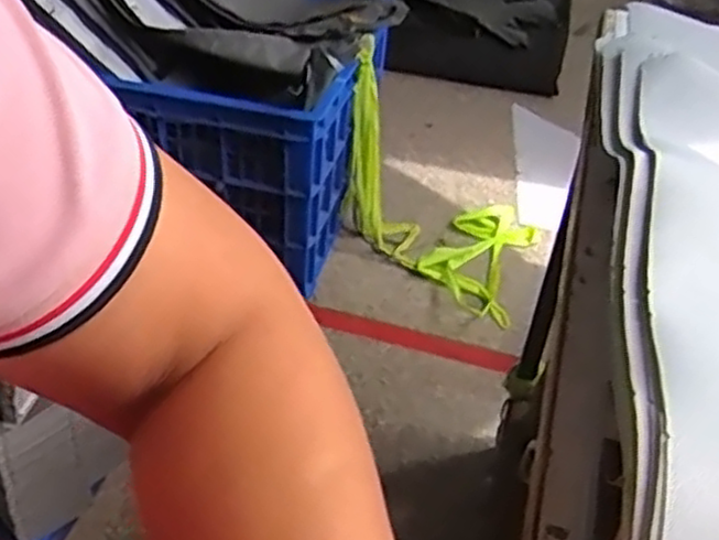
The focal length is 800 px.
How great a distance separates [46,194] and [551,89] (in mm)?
2350

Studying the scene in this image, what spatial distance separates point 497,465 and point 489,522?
8.9 cm

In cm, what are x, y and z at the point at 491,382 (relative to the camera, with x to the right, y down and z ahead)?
(23.6, 20.2, 142.6)

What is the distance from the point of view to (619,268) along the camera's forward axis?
0.44 m

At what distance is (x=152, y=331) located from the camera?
0.25 meters

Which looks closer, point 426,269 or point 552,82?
point 426,269

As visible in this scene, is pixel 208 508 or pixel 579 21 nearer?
pixel 208 508

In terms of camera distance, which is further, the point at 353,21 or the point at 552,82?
the point at 552,82

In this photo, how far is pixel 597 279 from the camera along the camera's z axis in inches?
21.58

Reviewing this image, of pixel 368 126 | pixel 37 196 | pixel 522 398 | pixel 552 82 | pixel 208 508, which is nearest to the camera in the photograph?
pixel 37 196

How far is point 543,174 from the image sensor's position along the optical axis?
1993 mm

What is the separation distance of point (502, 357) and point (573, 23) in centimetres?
158.1

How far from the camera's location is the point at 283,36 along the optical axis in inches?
54.78

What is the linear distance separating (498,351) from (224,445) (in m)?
1.31

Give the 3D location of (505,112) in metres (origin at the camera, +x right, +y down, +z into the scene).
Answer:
(0.409, -0.438, 2.227)

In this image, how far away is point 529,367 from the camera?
3.857ft

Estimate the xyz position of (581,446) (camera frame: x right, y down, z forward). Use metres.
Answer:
(0.114, 0.090, 0.408)

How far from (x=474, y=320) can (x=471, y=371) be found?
0.12 meters

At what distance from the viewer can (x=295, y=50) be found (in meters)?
1.36

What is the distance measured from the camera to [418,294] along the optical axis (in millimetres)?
1640

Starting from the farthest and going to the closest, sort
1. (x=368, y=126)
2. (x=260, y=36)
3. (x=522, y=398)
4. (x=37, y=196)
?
(x=368, y=126) > (x=260, y=36) > (x=522, y=398) > (x=37, y=196)

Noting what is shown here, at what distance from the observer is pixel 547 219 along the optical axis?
1.91 metres

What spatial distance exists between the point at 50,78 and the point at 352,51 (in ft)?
4.21
